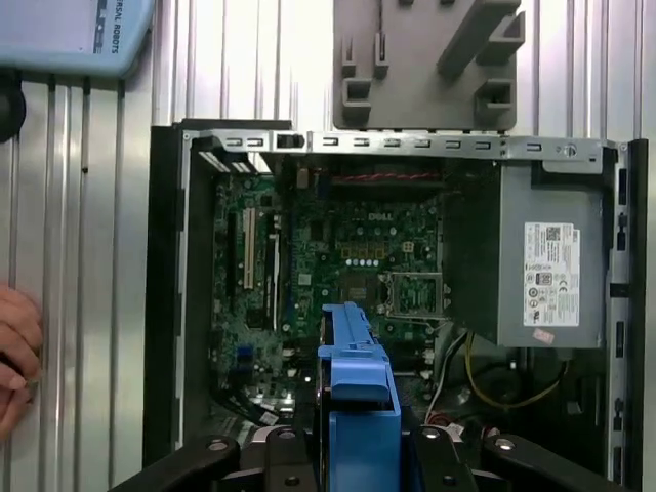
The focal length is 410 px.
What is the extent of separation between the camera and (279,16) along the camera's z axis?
466 millimetres

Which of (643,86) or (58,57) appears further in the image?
(643,86)

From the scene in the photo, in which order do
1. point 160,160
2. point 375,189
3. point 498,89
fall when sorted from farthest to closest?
point 498,89
point 375,189
point 160,160

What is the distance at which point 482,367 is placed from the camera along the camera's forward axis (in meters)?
0.454

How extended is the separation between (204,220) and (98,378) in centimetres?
24.3

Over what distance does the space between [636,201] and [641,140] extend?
0.044 meters

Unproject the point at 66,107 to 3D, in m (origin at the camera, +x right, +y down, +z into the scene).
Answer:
(-0.302, -0.168, 0.466)

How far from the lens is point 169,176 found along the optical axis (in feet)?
0.949

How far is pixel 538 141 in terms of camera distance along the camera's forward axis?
0.960 feet

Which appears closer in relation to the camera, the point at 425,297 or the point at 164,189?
the point at 164,189

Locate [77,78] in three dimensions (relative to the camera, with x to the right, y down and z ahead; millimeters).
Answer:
(-289, -201, 466)

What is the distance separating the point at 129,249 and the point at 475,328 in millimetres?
379

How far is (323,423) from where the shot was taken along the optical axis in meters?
0.132

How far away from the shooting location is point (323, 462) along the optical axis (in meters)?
0.125

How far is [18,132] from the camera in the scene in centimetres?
46.7

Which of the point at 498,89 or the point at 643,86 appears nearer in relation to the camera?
the point at 498,89

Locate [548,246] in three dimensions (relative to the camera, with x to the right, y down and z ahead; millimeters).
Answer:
(168, -4, 305)

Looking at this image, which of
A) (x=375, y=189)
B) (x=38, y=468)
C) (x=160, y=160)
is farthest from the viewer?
(x=38, y=468)

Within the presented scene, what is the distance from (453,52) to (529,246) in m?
0.230

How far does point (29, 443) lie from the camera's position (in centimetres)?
46.0

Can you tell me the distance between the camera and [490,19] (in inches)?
13.61

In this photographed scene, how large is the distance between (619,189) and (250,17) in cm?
41.4

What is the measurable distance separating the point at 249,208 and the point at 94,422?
0.305 metres
